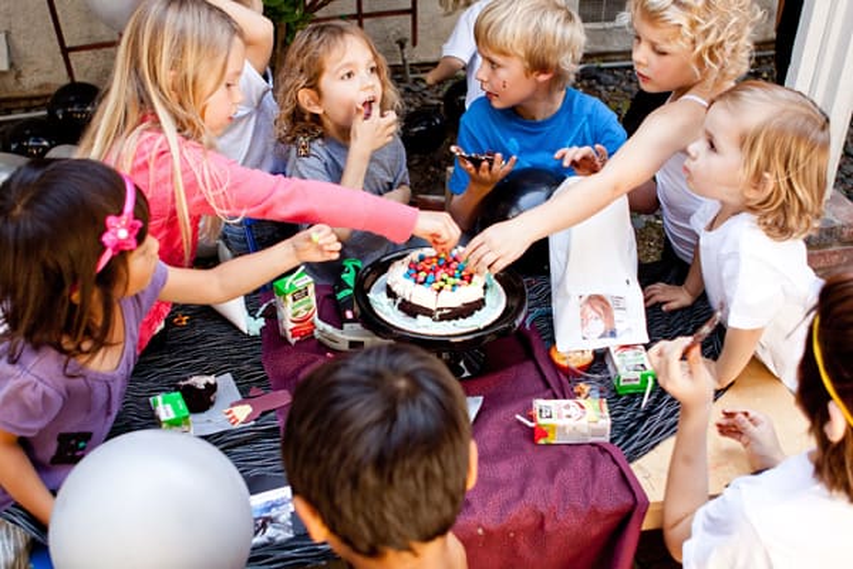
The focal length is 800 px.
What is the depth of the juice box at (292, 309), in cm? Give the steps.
Edges: (293, 271), (303, 340)
Physical size ≈ 19.4 cm
Apparent size = sqrt((303 - 293)^2 + (340 - 271)^2) = 70 px
Depth = focal length * physical size / apparent size = 800 * 19.4 / 70 = 221.7 cm
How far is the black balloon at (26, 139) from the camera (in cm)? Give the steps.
Edges: (1, 140), (58, 140)
Physical size ≈ 29.7 cm
Apparent size = 58 - 1 = 57 px
Depth = focal length * physical size / apparent size = 800 * 29.7 / 57 = 416.8 cm
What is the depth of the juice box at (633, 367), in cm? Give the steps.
Edges: (631, 345), (631, 394)
Physical size ≈ 13.0 cm
Apparent size = 394 - 345 = 49 px
Depth = focal length * physical size / apparent size = 800 * 13.0 / 49 = 212.2 cm
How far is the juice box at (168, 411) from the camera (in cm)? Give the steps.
Edges: (150, 398), (191, 431)
Physical size ≈ 12.8 cm
Apparent size = sqrt((191 - 150)^2 + (431 - 398)^2) = 53 px
Depth = focal length * physical size / apparent size = 800 * 12.8 / 53 = 193.2 cm
